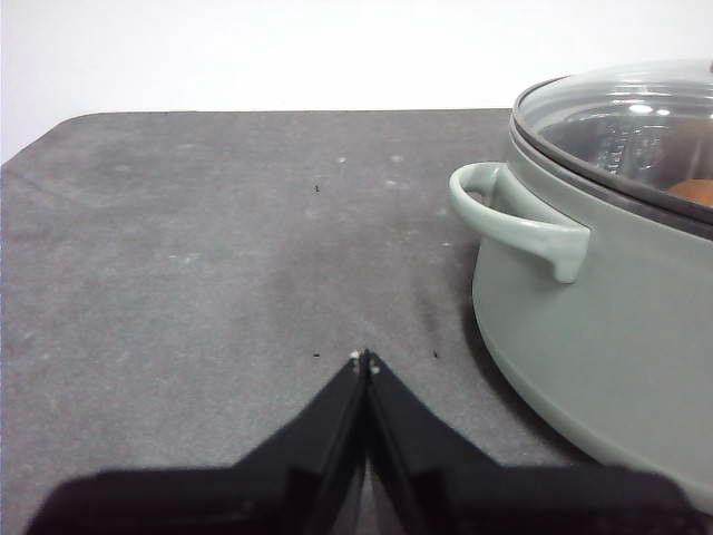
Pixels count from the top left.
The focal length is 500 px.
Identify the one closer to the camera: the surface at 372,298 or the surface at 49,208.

Of the surface at 372,298 and the surface at 49,208, the one in front from the camera's view is the surface at 372,298.

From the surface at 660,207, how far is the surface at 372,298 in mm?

The distance of the surface at 660,207 from the surface at 372,298 is about 212 mm.

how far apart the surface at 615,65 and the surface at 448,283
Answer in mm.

Measured in 3D, the distance from the surface at 615,65 to the surface at 448,283 is 597 mm.

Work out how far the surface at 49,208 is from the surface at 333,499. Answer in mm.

From the surface at 49,208 to the surface at 333,499 it is 482 mm.

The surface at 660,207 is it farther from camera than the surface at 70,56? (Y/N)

N

